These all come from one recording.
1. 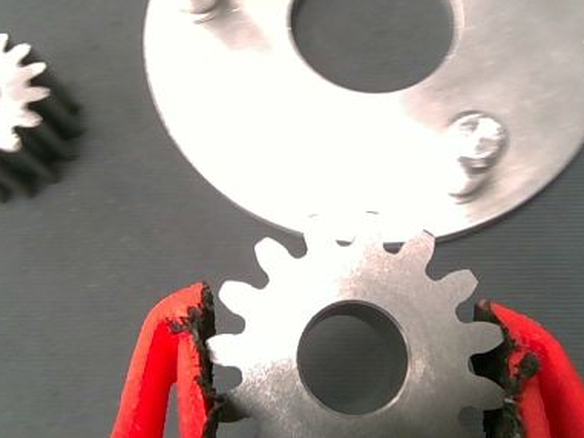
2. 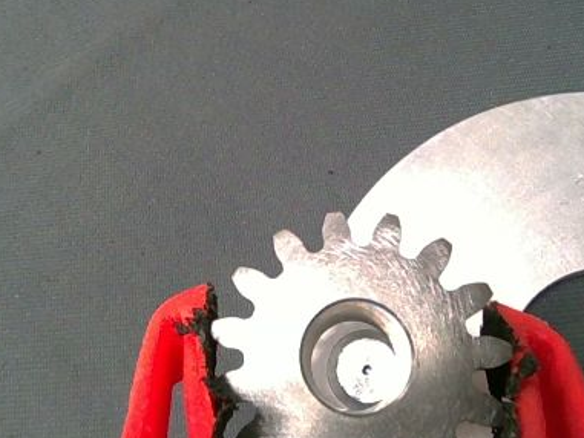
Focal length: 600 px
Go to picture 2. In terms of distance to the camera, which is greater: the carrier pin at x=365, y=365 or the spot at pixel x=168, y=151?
That would be the spot at pixel x=168, y=151.
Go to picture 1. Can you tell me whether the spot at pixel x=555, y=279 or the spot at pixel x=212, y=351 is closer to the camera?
I'd say the spot at pixel x=212, y=351.
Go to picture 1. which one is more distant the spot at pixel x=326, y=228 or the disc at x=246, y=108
Looks like the disc at x=246, y=108.
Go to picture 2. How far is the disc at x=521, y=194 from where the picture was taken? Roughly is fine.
Approximately 135 mm.
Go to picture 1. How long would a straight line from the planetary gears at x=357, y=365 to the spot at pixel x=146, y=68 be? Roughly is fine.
The distance is about 106 mm.
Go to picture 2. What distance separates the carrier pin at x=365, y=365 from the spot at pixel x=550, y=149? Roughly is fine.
It's about 81 mm.
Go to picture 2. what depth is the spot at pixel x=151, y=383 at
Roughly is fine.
That's 81 mm.
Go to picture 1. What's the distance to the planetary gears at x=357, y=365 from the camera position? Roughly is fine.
The depth is 151 mm.
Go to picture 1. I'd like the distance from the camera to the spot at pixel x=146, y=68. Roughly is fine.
179 mm.
